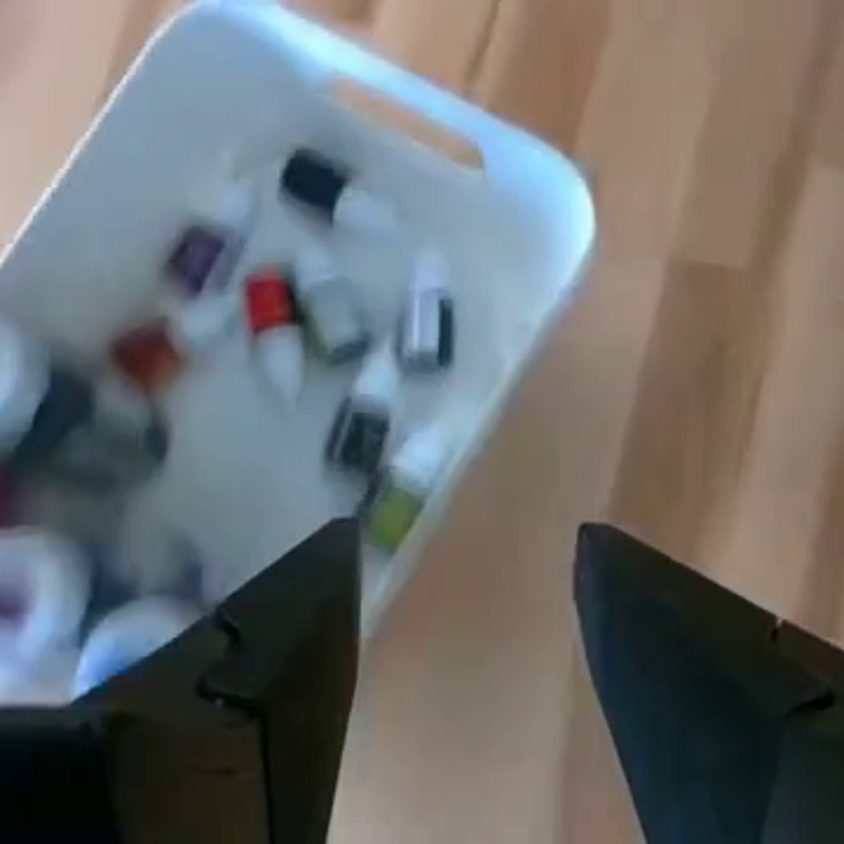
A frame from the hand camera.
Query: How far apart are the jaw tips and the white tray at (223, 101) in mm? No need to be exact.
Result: I'd put it at 196 mm.
